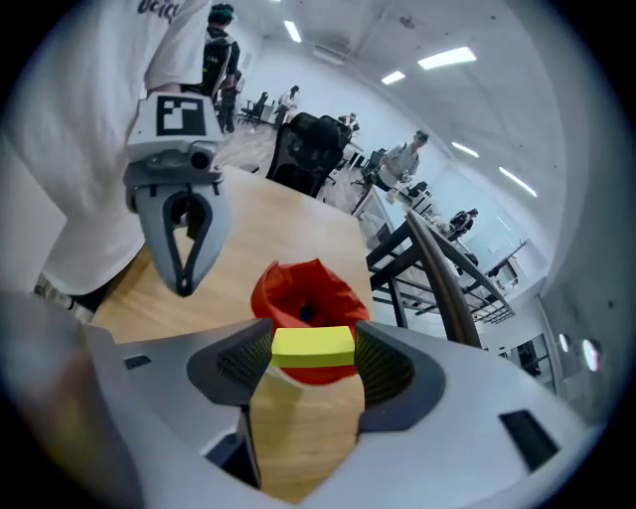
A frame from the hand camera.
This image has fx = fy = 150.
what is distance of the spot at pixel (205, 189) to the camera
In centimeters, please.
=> 12.8 centimeters
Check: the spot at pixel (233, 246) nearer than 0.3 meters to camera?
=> nope
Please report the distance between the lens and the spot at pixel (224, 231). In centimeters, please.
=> 13.1 centimeters
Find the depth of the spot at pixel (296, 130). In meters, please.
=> 0.866 meters
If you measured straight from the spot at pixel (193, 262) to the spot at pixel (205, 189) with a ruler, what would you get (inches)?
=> 3.1 inches
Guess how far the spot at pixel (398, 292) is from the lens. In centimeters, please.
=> 60.4 centimeters
